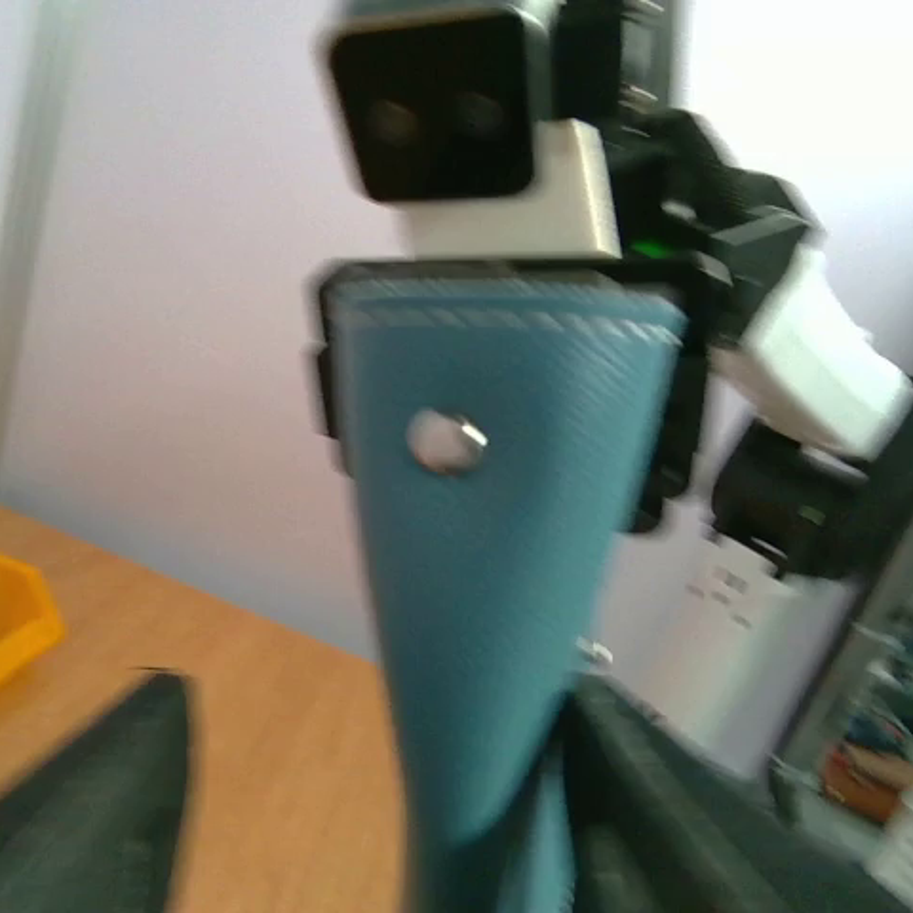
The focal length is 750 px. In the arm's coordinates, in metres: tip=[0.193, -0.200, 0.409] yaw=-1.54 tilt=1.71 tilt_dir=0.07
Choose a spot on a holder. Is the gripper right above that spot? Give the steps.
Holder: pixel (501, 571)
Spot straight below the gripper: (375, 714)
Offset right in the image ≈ 0.007 m
Offset up in the image ≈ -0.004 m
Image right, in the arm's axes = (cos(yaw), sin(yaw)) = (cos(-1.54), sin(-1.54)) = (0.031, -1.000)
Image up, in the arm's axes = (-sin(yaw), cos(yaw)) = (1.000, 0.031)
Move = offset right × image right + offset up × image up = 0.007 × (0.031, -1.000) + (-0.004) × (1.000, 0.031) = (-0.004, -0.007) m
Goal = tip + move = (0.193, -0.200) + (-0.004, -0.007) = (0.189, -0.207) m
Length of the move = √((-0.004)² + (-0.007)²) = 0.008 m
Lined up (within 0.02 m)? 0.008 < 0.02, so yes
